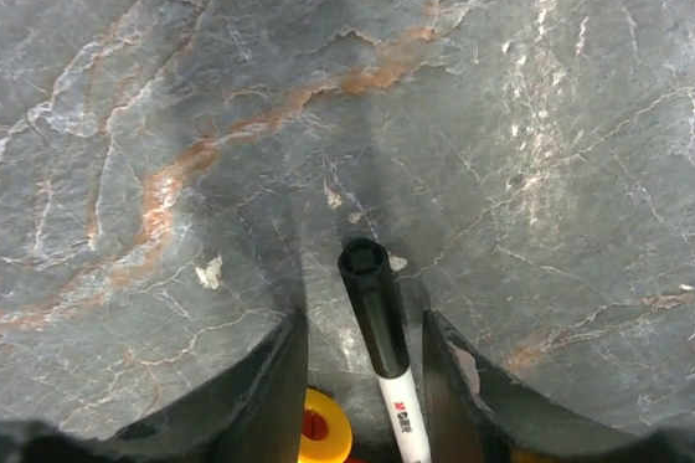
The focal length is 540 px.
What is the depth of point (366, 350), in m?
0.158
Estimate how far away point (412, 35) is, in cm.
10.8
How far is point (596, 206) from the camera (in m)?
0.135
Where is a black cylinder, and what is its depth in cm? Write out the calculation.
Position in the image: (366, 272)
Opposite edges: (355, 315), (400, 300)
Apparent span = sqrt((400 - 355)^2 + (315 - 300)^2) = 47 px
Real span: about 1.2 cm
Distance = focal length * real span / apparent span = 540 * 1.2 / 47 = 13.8 cm
